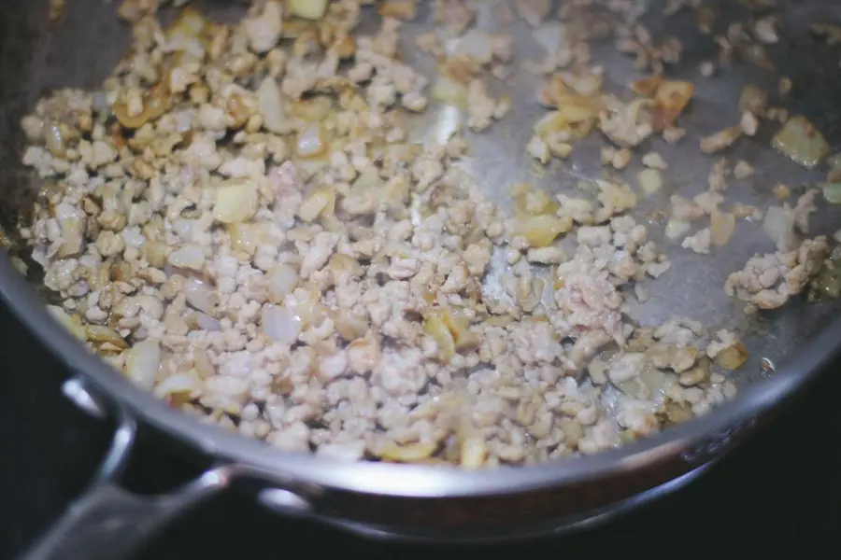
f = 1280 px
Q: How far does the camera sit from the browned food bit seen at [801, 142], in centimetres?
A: ~40.3 centimetres
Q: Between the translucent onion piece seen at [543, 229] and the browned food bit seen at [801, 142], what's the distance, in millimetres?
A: ~88 millimetres
